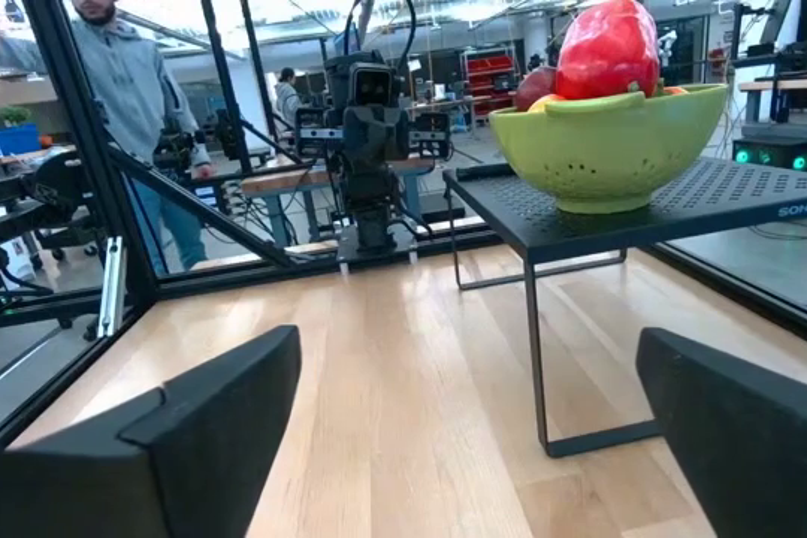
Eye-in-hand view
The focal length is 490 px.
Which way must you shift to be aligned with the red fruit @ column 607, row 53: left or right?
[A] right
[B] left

A

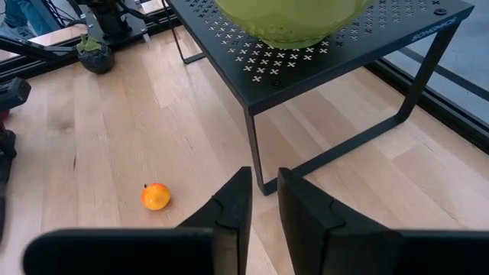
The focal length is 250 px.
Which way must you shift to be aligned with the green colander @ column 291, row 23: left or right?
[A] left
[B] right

B

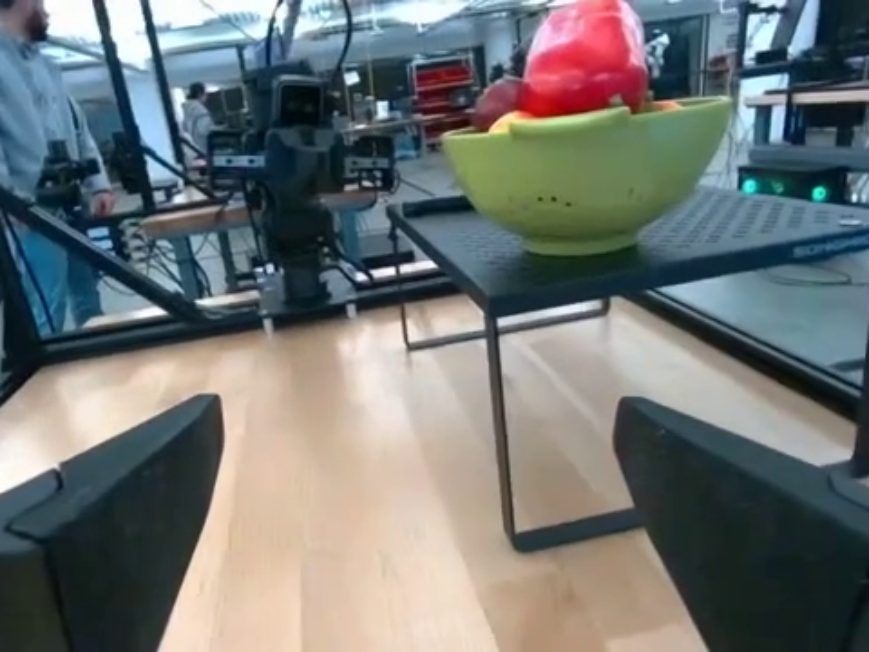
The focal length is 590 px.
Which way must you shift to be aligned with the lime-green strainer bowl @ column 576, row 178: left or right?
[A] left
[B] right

B

